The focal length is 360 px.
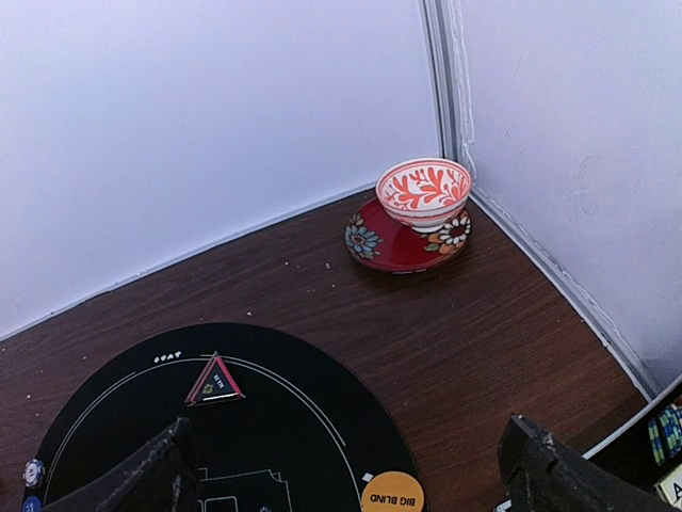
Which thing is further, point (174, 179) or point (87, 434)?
point (174, 179)

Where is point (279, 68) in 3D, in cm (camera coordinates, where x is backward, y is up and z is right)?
(-43.1, 24.3, -8.8)

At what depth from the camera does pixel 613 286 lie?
1.063 ft

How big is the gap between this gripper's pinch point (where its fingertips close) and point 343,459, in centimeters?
21.4

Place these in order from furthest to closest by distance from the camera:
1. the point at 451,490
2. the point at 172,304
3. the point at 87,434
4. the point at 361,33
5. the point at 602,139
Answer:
the point at 172,304 → the point at 361,33 → the point at 87,434 → the point at 602,139 → the point at 451,490

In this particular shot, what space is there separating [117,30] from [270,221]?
36.3cm

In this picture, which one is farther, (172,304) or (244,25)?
(172,304)

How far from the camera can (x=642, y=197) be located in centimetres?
24.8

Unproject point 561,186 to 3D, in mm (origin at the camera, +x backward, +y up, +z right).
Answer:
(-362, 77, 247)

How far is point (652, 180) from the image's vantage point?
0.228 meters

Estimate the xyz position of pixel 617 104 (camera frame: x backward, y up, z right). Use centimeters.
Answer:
(-23.4, 12.9, 23.5)

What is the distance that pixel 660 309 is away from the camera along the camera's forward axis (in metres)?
0.258

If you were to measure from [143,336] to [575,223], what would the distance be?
0.563 metres

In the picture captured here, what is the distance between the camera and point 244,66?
415 mm

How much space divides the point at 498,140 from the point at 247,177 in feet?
1.193

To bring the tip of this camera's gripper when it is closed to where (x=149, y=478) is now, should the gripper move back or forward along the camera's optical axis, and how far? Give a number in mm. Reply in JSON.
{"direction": "back", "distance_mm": 27}

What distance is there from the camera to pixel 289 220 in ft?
1.775

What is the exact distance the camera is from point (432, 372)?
315 mm

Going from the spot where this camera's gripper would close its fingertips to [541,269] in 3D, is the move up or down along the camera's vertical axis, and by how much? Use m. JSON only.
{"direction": "up", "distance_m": 0.037}

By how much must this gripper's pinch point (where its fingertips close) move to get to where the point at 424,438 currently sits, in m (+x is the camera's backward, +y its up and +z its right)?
(-0.178, -0.100, 0.064)

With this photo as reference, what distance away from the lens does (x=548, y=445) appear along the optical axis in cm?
7.1

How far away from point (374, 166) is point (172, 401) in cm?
44.3

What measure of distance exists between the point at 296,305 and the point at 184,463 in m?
0.329

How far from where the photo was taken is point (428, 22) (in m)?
0.426

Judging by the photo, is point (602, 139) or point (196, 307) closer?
point (602, 139)

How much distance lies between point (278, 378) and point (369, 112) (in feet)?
1.259

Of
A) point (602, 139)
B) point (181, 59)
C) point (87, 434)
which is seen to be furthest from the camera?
point (181, 59)
